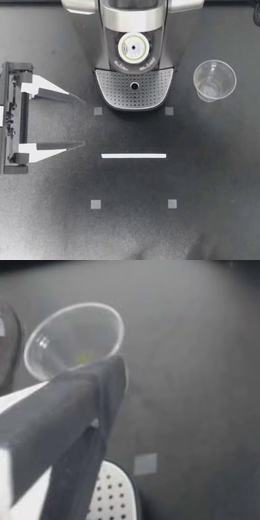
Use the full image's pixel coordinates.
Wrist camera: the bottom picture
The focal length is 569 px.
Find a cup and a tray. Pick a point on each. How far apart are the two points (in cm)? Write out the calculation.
Cup: at (76, 338), depth ≈ 55.5 cm
Tray: at (113, 516), depth ≈ 43.2 cm
Difference in the image plane ≈ 14.7 cm
Depth difference = 55.5 - 43.2 = 12.3 cm
Total distance = √(difference in the image plane² + depth difference²) = √(14.7² + 12.3²) = 19.2 cm
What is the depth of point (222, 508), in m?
0.453
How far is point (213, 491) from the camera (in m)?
0.464
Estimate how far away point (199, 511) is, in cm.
45.6
